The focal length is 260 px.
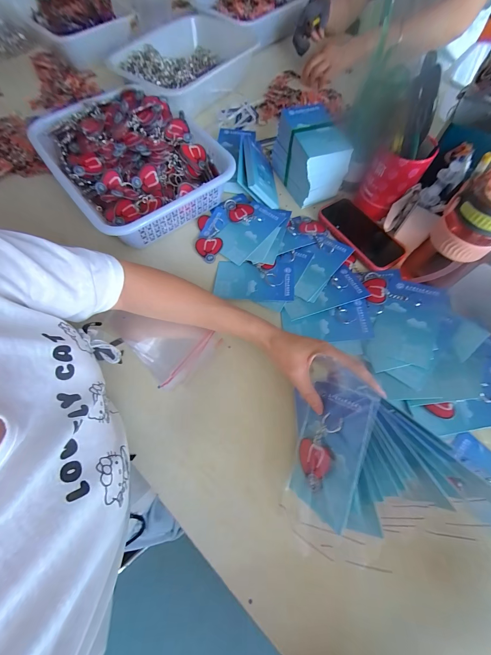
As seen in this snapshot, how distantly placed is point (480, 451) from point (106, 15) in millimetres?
1388

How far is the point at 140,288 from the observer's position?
355 millimetres

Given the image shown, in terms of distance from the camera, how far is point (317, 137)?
44.7 cm

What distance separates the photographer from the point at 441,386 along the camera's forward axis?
35.4 centimetres

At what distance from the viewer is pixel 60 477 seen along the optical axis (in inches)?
8.62

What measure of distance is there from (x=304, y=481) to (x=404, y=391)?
18.5cm

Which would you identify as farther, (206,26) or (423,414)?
(206,26)

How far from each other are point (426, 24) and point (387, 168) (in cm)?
50.7

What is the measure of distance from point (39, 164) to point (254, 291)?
583 millimetres

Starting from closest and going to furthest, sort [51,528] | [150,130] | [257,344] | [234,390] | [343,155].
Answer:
[51,528] < [257,344] < [234,390] < [343,155] < [150,130]

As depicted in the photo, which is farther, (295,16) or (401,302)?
(295,16)

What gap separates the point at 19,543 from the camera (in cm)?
17.3

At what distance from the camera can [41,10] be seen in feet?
2.697

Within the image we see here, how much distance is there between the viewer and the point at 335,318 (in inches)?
16.42

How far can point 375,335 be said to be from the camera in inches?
15.68

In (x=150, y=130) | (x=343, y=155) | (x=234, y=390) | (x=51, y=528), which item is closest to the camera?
(x=51, y=528)

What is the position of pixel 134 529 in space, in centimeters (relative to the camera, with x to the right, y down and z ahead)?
(-19.2, 34.9, 46.6)

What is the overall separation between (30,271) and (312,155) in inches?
17.18

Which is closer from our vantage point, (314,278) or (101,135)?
(314,278)

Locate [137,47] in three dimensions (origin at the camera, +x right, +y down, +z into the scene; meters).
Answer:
(-0.279, -0.724, 0.660)

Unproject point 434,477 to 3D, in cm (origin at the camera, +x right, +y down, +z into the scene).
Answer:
(19.4, 15.3, 27.1)

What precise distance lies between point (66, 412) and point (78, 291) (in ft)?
0.419

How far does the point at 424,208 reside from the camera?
1.357ft
